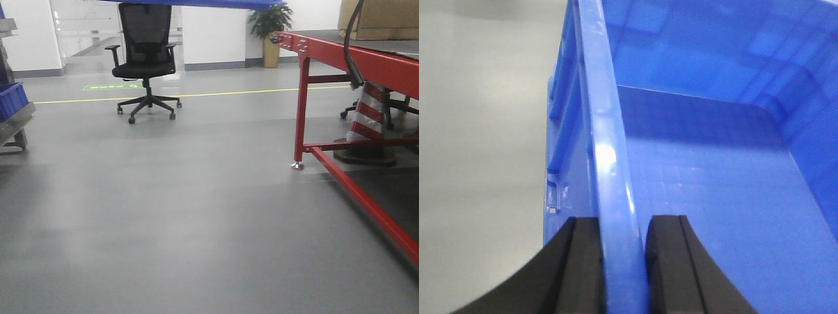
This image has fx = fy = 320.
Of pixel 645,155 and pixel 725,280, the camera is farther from pixel 645,155.
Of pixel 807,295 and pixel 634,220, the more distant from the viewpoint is pixel 807,295.
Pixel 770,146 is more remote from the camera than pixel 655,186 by 88 millimeters.
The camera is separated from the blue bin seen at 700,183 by 352 millimeters.
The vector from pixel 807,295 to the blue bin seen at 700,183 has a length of 144 millimeters.
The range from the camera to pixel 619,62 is 359 millimeters.
